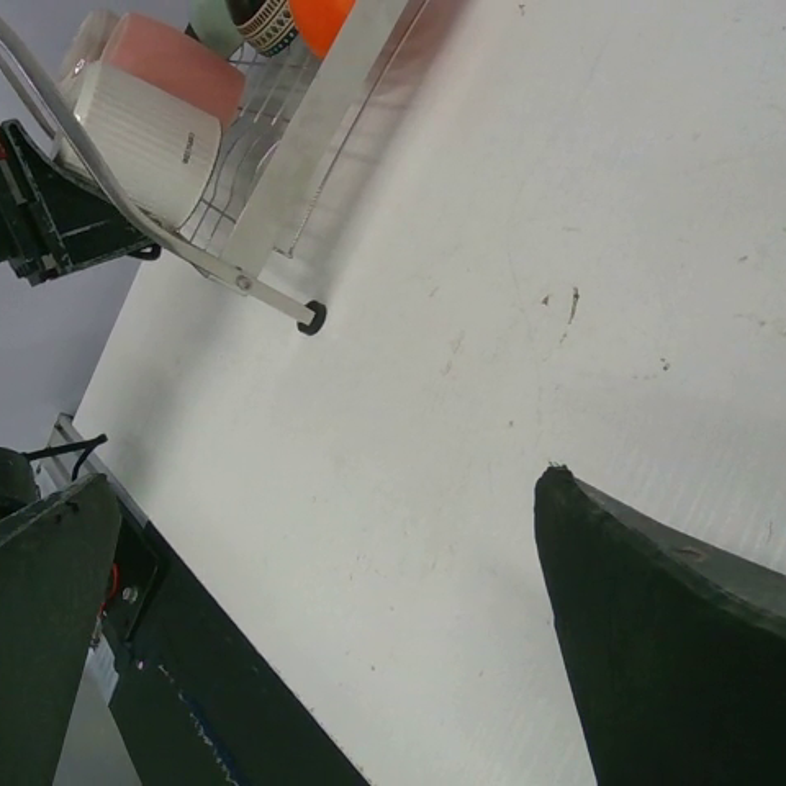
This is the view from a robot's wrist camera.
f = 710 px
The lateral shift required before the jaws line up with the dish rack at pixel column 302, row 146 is sixteen millimetres to the left.
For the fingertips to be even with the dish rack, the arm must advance three hundred sixteen millimetres.
